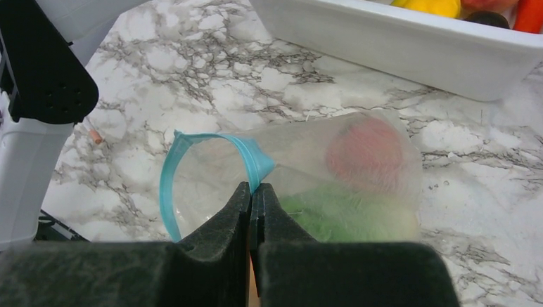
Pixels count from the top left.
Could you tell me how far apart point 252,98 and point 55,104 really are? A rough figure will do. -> Just about 279 mm.
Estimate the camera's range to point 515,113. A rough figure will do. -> The depth is 373 mm.
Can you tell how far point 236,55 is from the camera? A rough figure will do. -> I'd say 542 mm.
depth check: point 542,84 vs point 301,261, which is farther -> Point 542,84.
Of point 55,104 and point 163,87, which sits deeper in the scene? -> Point 163,87 sits farther back.
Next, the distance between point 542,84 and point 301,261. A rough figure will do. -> They're about 489 mm apart.
